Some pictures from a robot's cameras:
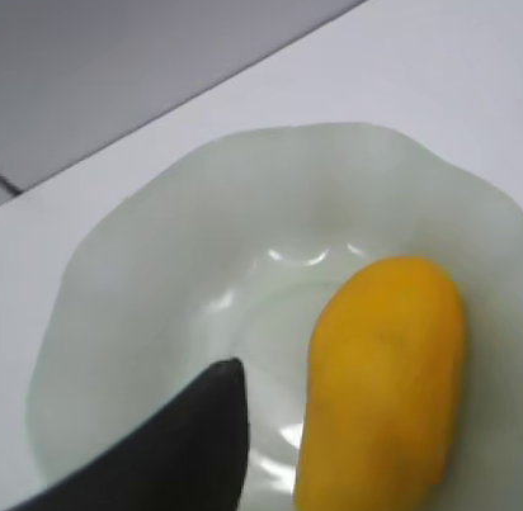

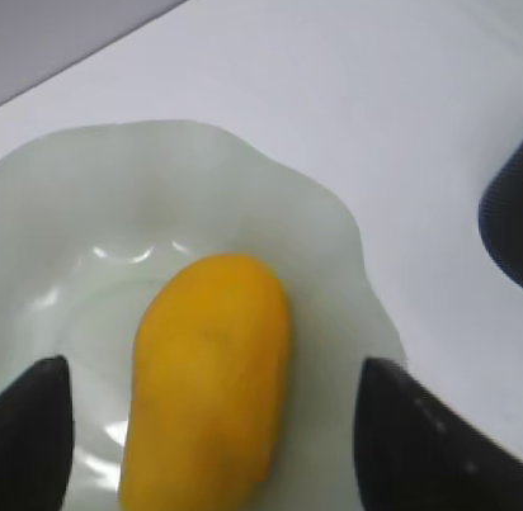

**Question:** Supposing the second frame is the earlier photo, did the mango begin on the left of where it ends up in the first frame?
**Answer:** yes

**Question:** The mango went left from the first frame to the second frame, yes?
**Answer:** yes

